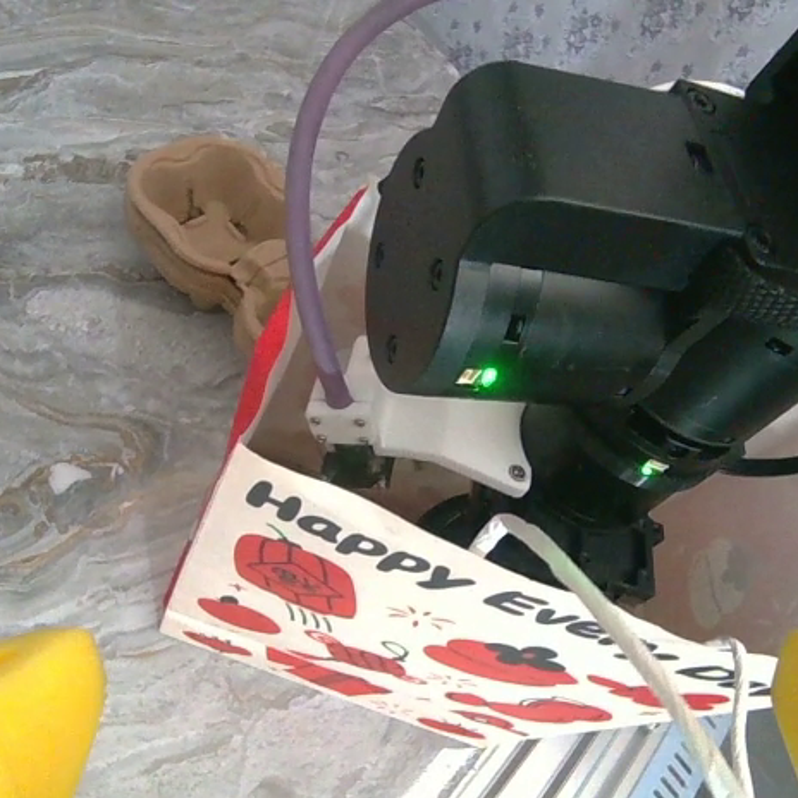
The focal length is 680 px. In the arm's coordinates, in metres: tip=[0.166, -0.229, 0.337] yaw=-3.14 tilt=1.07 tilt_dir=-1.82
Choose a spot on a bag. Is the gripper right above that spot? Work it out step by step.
Bag: at (310, 580)
Going straight down, the gripper lands at: (179, 789)
Gap right in the picture: about 0.011 m
Gap up in the picture: about 0.053 m
Picture right, in the arm's axes = (cos(yaw), sin(yaw)) = (cos(-3.14), sin(-3.14)) = (-1.000, -0.002)
Picture up, in the arm's axes = (-sin(yaw), cos(yaw)) = (0.002, -1.000)
Move = gap right * picture right + gap up * picture up = 0.011 * (-1.000, -0.002) + 0.053 * (0.002, -1.000) = (-0.011, -0.053) m
Goal = tip + move = (0.166, -0.229) + (-0.011, -0.053) = (0.155, -0.282) m
Length of the move = sqrt((-0.011)^2 + (-0.053)^2) = 0.054 m
Lined up (within 0.02 m)? 0.054 >= 0.02, so no
